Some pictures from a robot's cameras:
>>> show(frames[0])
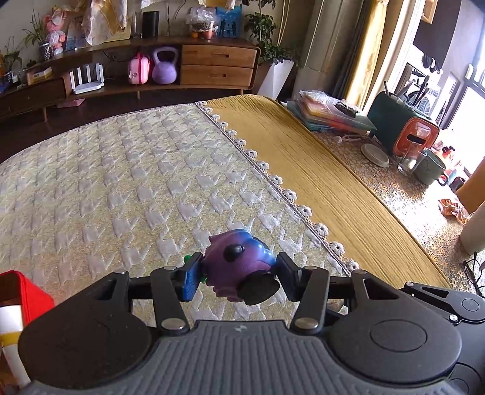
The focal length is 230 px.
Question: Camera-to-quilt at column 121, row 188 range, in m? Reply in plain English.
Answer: The z-distance from the camera to the quilt at column 121, row 188 is 0.284 m.

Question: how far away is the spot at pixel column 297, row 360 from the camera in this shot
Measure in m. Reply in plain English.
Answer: The z-distance from the camera to the spot at pixel column 297, row 360 is 0.045 m.

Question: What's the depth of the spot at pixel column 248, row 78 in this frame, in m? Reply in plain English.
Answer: The depth of the spot at pixel column 248, row 78 is 1.397 m.

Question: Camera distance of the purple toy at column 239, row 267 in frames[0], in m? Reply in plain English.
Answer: The depth at the purple toy at column 239, row 267 in frames[0] is 0.120 m.

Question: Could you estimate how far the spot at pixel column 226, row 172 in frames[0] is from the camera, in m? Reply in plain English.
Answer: From where the picture was taken, the spot at pixel column 226, row 172 in frames[0] is about 0.338 m away.

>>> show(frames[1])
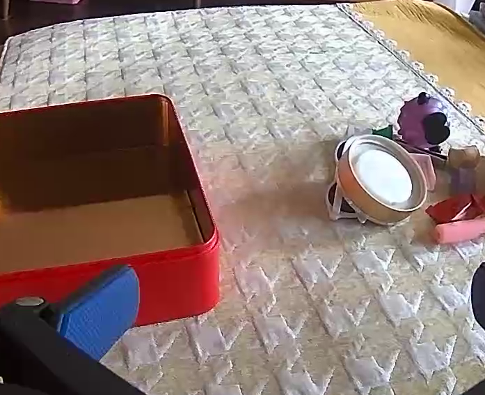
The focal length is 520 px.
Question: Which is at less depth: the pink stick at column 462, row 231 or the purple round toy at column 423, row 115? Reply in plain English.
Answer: Comparing the pink stick at column 462, row 231 with the purple round toy at column 423, row 115, the nearer to the camera is the pink stick.

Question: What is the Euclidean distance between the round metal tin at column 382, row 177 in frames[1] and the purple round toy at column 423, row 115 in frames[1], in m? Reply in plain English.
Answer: Measured in 3D, the distance from the round metal tin at column 382, row 177 in frames[1] to the purple round toy at column 423, row 115 in frames[1] is 0.094 m.

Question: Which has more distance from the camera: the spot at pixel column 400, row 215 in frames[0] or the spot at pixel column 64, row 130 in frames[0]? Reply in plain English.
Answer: Ranking the spot at pixel column 64, row 130 in frames[0] and the spot at pixel column 400, row 215 in frames[0] by depth, the farther comes out as the spot at pixel column 64, row 130 in frames[0].

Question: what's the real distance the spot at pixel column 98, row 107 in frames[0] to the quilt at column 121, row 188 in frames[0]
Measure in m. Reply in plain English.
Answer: The estimated distance from the quilt at column 121, row 188 in frames[0] to the spot at pixel column 98, row 107 in frames[0] is 1.509 m.

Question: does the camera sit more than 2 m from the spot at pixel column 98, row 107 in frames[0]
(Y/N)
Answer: N

